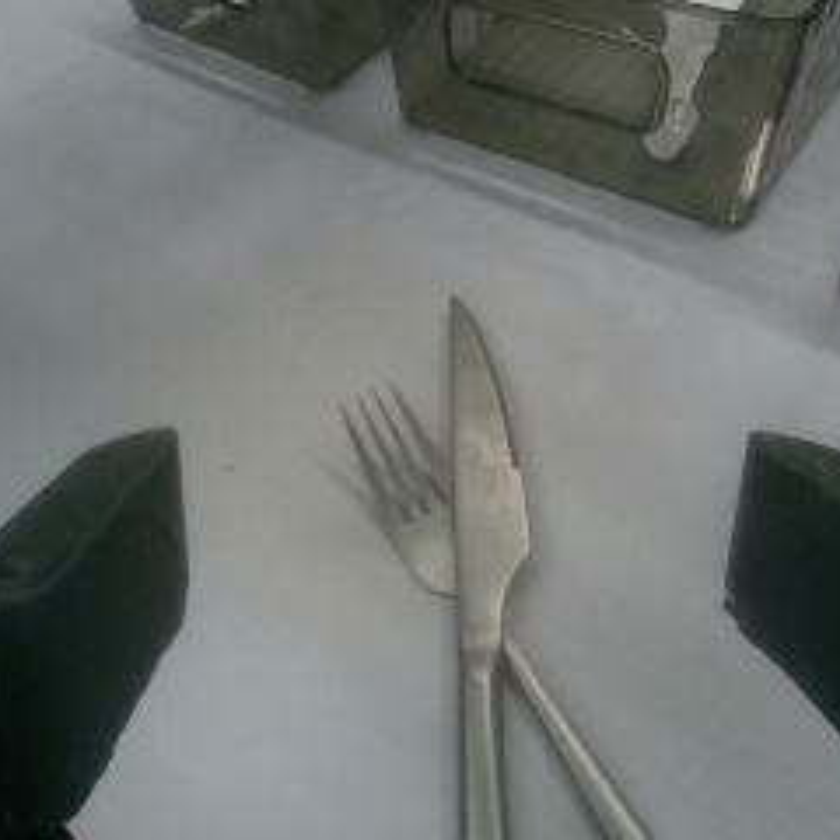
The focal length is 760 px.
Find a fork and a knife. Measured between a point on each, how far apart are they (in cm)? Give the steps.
Fork: pixel (407, 474), depth ≈ 23.2 cm
Knife: pixel (488, 505), depth ≈ 21.3 cm
Gap across the image ≈ 2.3 cm
Depth gap = 23.2 − 21.3 = 1.9 cm
Total distance = √(gap across the image² + depth gap²) = √(2.3² + 1.9²) = 3.0 cm
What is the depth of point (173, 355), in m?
0.275
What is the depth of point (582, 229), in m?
0.277
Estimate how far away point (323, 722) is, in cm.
19.6
